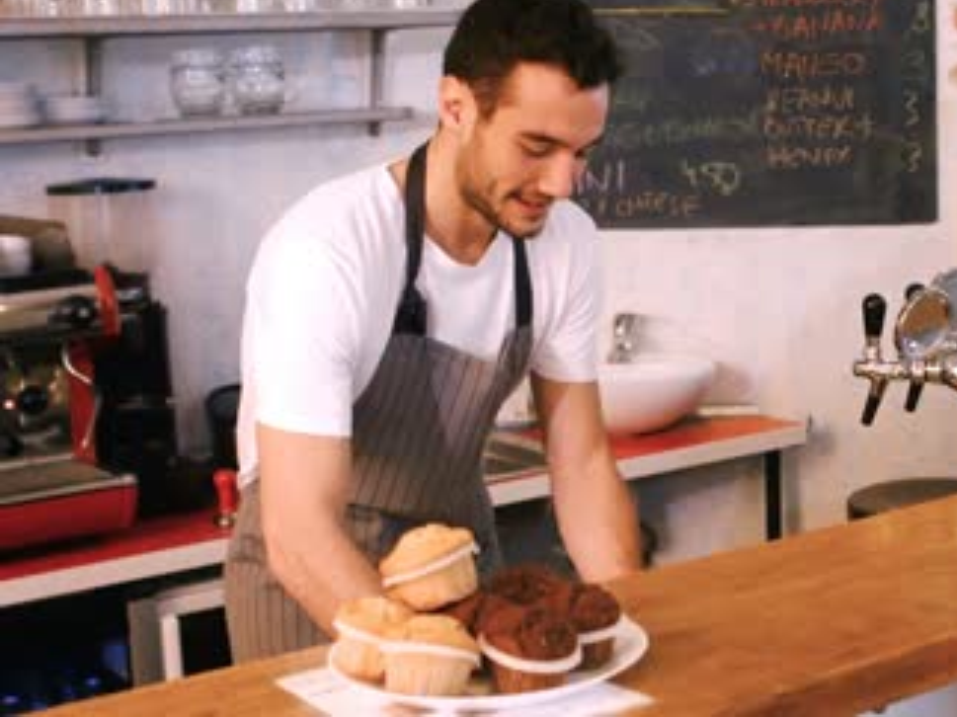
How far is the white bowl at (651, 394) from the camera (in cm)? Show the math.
Opposite edges: (599, 386), (717, 372)
True size ~ 25.3 cm
Size in the image = sqrt((717 - 599)**2 + (386 - 372)**2) = 119 px
Focal length ~ 1940 px
Distance from the camera = focal length * true size / size in the image = 1940 * 25.3 / 119 = 412.5 cm
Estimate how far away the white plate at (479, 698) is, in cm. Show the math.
Opposite edges: (352, 687), (648, 633)
True size ~ 24.8 cm
Size in the image = sqrt((648 - 352)**2 + (687 - 633)**2) = 301 px
Distance from the camera = focal length * true size / size in the image = 1940 * 24.8 / 301 = 159.8 cm
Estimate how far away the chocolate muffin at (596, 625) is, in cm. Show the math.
Opposite edges: (582, 583), (599, 666)
True size ~ 7.3 cm
Size in the image = sqrt((599 - 582)**2 + (666 - 583)**2) = 85 px
Distance from the camera = focal length * true size / size in the image = 1940 * 7.3 / 85 = 166.6 cm
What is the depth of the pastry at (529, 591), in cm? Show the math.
Opposite edges: (483, 587), (574, 590)
True size ~ 7.9 cm
Size in the image = sqrt((574 - 483)**2 + (590 - 587)**2) = 91 px
Distance from the camera = focal length * true size / size in the image = 1940 * 7.9 / 91 = 168.4 cm
